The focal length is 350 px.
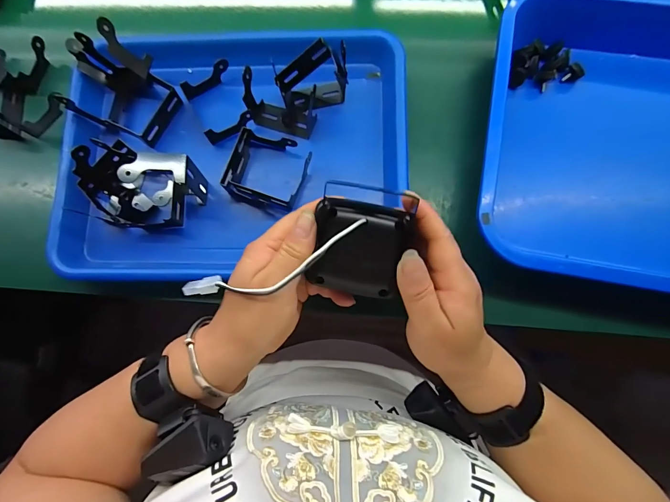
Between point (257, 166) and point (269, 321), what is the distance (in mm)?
180

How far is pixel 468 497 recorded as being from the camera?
213 millimetres

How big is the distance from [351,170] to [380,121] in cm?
5.7

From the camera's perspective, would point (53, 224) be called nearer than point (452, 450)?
No

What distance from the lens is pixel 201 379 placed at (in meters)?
0.239

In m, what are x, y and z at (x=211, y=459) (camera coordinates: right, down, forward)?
(-0.080, 0.134, 0.217)

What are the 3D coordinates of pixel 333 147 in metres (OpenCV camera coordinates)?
(-0.003, -0.105, 0.354)

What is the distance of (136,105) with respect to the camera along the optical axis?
1.170ft

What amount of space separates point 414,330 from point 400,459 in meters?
0.084

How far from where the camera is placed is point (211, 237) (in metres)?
0.345

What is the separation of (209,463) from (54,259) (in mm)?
235

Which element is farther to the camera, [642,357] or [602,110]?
[642,357]

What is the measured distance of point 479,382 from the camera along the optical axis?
0.254 metres

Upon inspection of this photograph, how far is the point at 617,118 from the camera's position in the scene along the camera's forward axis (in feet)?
1.269

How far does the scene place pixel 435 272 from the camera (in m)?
0.237

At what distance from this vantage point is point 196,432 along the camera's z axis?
0.724ft

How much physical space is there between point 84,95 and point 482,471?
0.472 metres

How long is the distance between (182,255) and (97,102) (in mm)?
186

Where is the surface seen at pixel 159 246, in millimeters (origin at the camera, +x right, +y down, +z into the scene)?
(-174, -5, 332)

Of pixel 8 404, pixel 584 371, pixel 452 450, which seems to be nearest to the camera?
pixel 452 450

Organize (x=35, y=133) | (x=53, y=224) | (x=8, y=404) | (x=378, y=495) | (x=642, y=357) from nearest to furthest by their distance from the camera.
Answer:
(x=378, y=495)
(x=53, y=224)
(x=35, y=133)
(x=8, y=404)
(x=642, y=357)

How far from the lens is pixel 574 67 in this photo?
14.09 inches

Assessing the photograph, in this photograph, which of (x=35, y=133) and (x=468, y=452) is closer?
(x=468, y=452)
